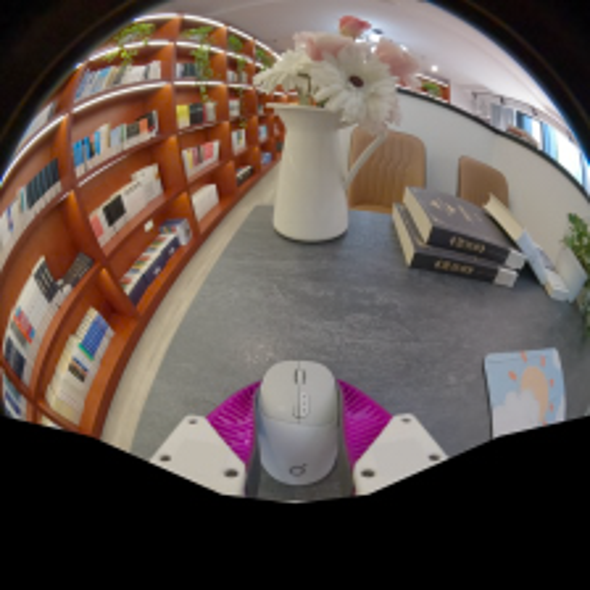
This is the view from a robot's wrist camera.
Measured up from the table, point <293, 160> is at 4.9 inches.
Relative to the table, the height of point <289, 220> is 1.4 inches.
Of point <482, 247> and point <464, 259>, point <482, 247> is higher.
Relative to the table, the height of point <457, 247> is 1.6 inches.
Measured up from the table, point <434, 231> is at 2.2 inches.
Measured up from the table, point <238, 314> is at 0.0 inches.
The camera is 7.7 inches above the table.
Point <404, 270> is 0.0 inches above the table.
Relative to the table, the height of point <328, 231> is 0.8 inches.
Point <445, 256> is 1.2 inches above the table.
